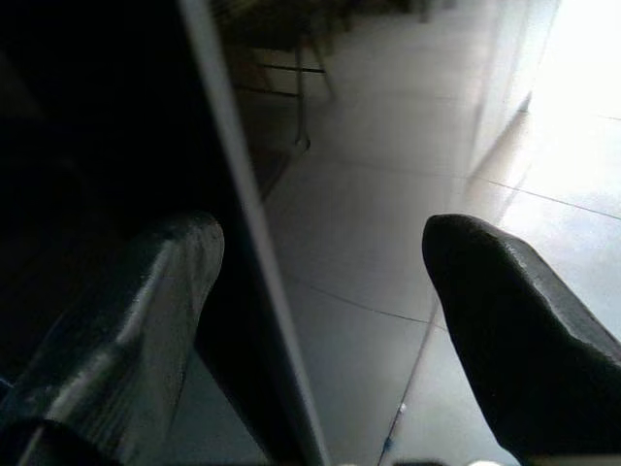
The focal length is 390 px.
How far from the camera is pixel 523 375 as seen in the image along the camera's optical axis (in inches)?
2.52

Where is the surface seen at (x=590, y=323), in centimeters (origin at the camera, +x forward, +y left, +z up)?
(6.2, -4.4, -1.5)

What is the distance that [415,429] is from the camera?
0.758 meters

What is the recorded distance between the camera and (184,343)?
74mm

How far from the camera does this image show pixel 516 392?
0.066 meters

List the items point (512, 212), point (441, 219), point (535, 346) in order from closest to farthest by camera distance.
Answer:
point (535, 346), point (441, 219), point (512, 212)

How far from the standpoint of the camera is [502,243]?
76mm

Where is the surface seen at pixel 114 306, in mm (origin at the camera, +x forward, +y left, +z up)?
(61, 31, -12)

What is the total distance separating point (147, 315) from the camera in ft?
0.203

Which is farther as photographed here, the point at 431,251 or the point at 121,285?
the point at 431,251

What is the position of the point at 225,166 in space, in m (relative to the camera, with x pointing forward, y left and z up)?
(0.103, 0.023, 0.016)

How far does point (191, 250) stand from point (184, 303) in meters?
0.011

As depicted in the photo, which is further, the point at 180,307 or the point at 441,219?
the point at 441,219

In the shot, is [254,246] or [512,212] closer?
[254,246]

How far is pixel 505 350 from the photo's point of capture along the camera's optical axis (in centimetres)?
6.7

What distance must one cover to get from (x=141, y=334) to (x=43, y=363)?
0.044 ft

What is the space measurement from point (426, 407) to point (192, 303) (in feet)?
2.688

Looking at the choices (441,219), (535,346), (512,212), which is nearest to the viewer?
(535,346)

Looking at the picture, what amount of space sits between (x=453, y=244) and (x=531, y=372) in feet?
0.109

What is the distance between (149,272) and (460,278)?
0.061 metres

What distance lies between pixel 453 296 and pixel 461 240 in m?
0.013

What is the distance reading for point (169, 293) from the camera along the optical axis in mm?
70

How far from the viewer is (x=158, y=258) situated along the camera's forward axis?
0.070 meters
